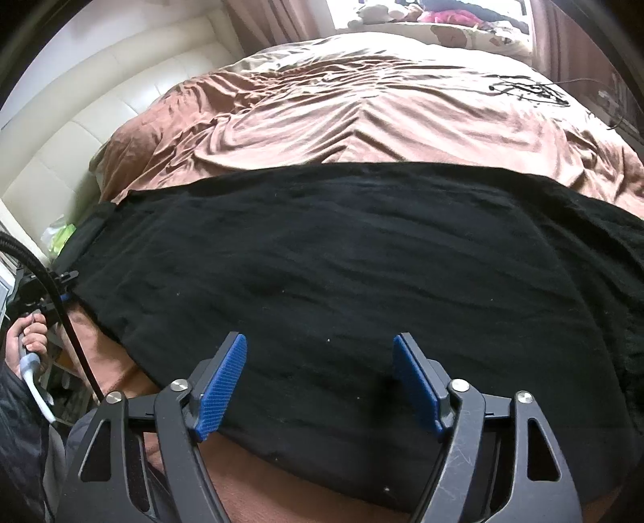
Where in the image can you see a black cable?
(69,322)

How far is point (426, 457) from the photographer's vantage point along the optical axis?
0.090m

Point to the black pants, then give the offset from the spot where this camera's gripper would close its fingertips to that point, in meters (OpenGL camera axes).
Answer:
(342, 262), offset (0.013, 0.045, -0.039)

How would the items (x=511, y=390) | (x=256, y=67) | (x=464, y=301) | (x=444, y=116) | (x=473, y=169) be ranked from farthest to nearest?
(x=256, y=67) > (x=444, y=116) > (x=473, y=169) > (x=464, y=301) > (x=511, y=390)

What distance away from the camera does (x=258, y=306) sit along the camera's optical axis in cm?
16.3

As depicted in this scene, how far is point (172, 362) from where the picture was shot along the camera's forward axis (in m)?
0.147

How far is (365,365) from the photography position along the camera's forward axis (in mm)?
125

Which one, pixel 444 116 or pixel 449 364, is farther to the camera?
pixel 444 116

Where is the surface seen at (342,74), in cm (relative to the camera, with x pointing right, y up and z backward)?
(5.7, 54.9, -54.1)

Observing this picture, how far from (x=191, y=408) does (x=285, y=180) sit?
0.231 metres

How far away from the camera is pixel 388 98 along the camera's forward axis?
34.2 cm

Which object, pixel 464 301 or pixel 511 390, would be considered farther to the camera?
pixel 464 301

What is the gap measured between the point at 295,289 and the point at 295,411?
7.7 centimetres

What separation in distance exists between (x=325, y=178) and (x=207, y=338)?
0.176 metres

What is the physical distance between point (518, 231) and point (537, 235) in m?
0.018

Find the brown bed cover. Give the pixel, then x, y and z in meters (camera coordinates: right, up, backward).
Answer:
[362, 113], at (0.063, 0.247, -0.332)

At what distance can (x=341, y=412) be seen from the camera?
115 millimetres

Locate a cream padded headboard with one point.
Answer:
(81,133)

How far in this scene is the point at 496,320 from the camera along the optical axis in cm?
11.6

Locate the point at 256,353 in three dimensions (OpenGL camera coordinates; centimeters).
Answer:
(-3.8, -4.7, -14.3)

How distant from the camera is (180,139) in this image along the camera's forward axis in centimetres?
49.7
